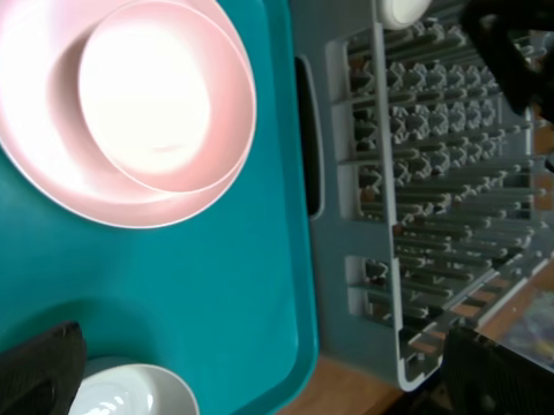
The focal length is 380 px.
Operator: how far is the pink plate located at [35, 32] off the gripper centerline, left or right?
Robot: left by 6 inches
Operator: Should the gripper go up or down in the onboard camera view so it's aimed squarely at the pink plate located at [35, 32]?
Robot: up
Operator: Determine if the end effector, advanced 4 inches along its pointing direction, would still be short of the pink plate located at [35, 32].
Robot: yes
